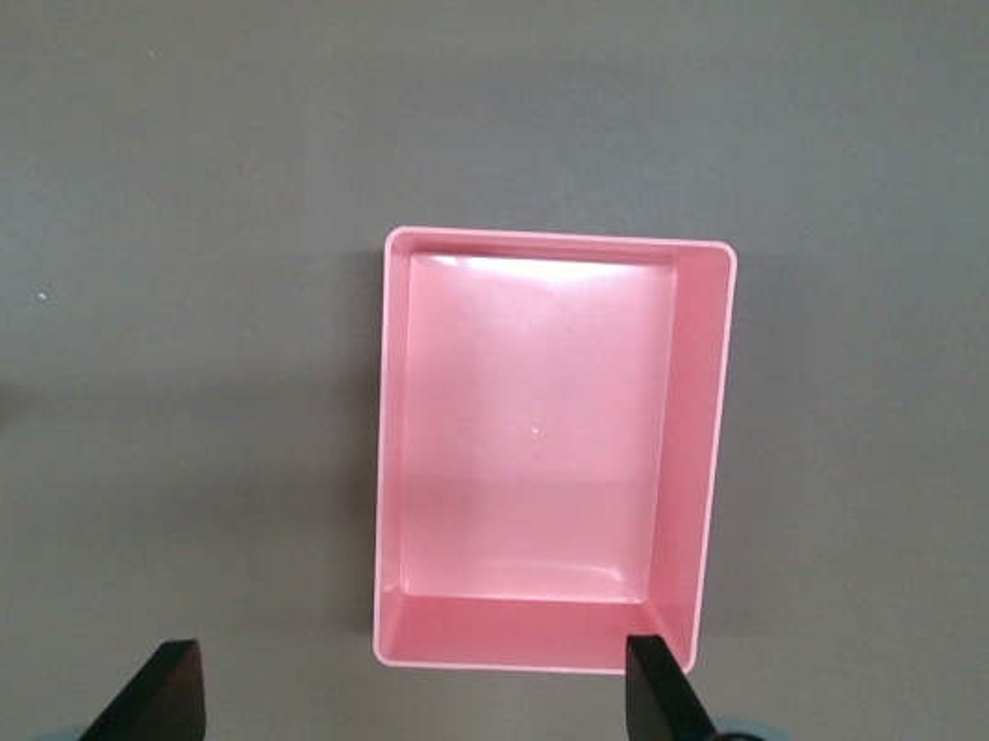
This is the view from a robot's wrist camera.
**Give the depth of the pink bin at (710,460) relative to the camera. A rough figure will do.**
approximately 20 inches

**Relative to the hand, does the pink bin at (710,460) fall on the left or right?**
right

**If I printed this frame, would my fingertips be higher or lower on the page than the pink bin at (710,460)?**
lower

